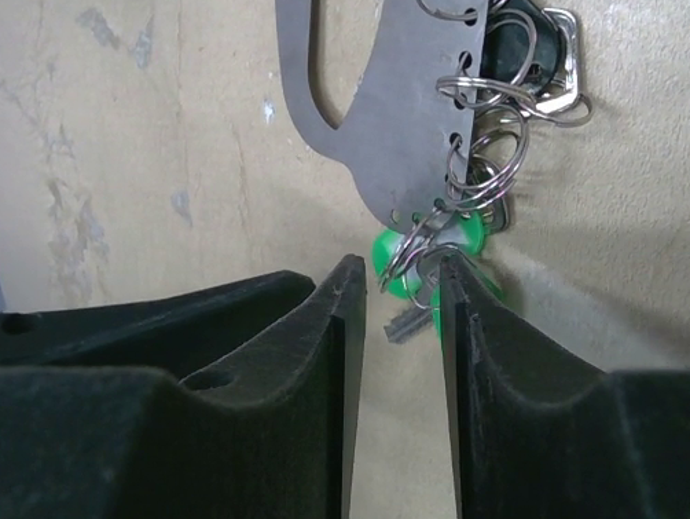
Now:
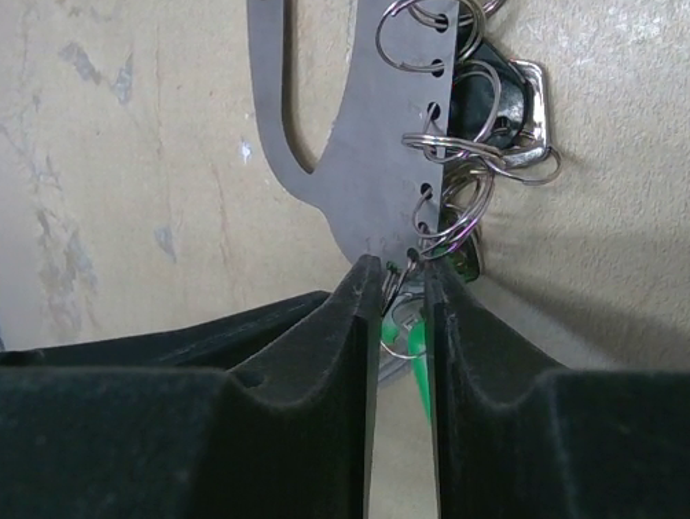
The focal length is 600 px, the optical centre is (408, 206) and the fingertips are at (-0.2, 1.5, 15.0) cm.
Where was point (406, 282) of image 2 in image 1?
[432, 234]
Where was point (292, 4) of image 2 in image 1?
out of view
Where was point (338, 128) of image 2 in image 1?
[366, 83]
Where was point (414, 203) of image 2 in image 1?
[442, 153]
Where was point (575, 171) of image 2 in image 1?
[605, 118]
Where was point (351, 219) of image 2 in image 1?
[376, 173]
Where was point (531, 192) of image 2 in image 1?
[561, 139]
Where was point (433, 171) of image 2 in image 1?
[463, 120]
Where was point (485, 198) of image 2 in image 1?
[516, 157]
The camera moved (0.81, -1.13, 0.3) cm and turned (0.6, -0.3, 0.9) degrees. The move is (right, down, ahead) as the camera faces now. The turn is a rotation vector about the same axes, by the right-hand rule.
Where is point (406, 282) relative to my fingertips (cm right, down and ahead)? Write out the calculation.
Match in image 1: (432, 234)
Lens distortion: small
Corrected for the turn = (432, 234) rotated by (-0.6, 0.3, -0.9) degrees = (436, 240)
Parallax in y = 240 - 282 = -42 px
Pixels from centre = 240 - 206 = 34 px
Depth = (focal length * move down - pixels from centre * move ahead) / parallax = (600 * (-1.13) - 34 * 0.3) / (-42) = (-678 - 10.2) / (-42) = -688.2 / (-42) = 16.4 cm
Right of the camera = (x - centre x) * depth / focal length = (406 - 408) * 16.4 / 600 = -0.1 cm
Down from the camera = (y - centre y) * depth / focal length = (282 - 206) * 16.4 / 600 = 2.1 cm
From the fingertips = (right, down, depth) - fingertips = (-0.1, 2.1, 16.4) - (-0.2, 1.5, 15.0) = (0.1, 0.6, 1.4) cm
Between the fingers? maybe
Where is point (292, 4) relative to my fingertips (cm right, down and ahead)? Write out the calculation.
Match in image 1: out of view, so can't triangulate
Estimated depth ~ 17.4 cm
Right of the camera = (x - centre x) * depth / focal length = (292 - 408) * 17.4 / 600 = -3.4 cm
Down from the camera = (y - centre y) * depth / focal length = (4 - 206) * 17.4 / 600 = -5.9 cm
From the fingertips = (right, down, depth) - fingertips = (-3.4, -5.9, 17.4) - (-0.2, 1.5, 15.0) = (-3.2, -7.4, 2.4) cm
Between the fingers? no
